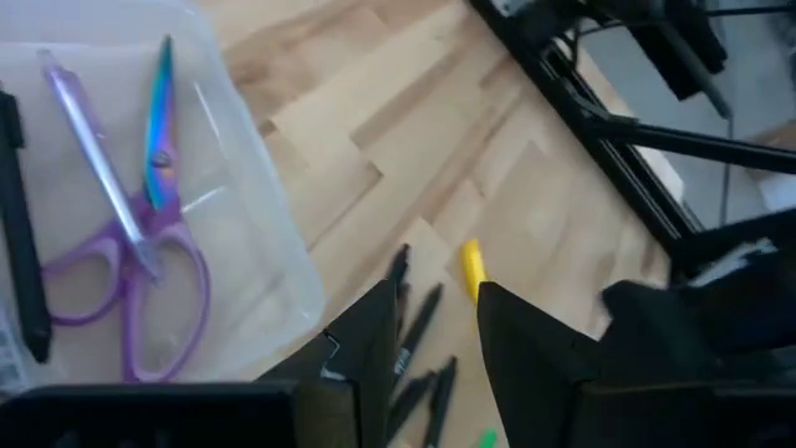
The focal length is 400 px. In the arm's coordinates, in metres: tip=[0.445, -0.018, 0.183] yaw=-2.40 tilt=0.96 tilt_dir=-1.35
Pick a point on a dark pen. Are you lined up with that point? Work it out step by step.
Dark pen: pixel (25, 260)
Where the gripper would land if lowered straight down: (253, 363)
Offset right in the image ≈ -0.111 m
Offset up in the image ≈ 0.034 m
Image right, in the arm's axes = (cos(yaw), sin(yaw)) = (cos(-2.40), sin(-2.40)) = (-0.737, -0.675)
Image up, in the arm's axes = (-sin(yaw), cos(yaw)) = (0.675, -0.737)
Move = offset right × image right + offset up × image up = -0.111 × (-0.737, -0.675) + 0.034 × (0.675, -0.737) = (0.105, 0.050) m
Target = tip + move = (0.445, -0.018) + (0.105, 0.050) = (0.550, 0.032) m
Length of the move = √(0.105² + 0.050²) = 0.116 m
Lined up (within 0.02 m)? 0.116 ≥ 0.02, so no
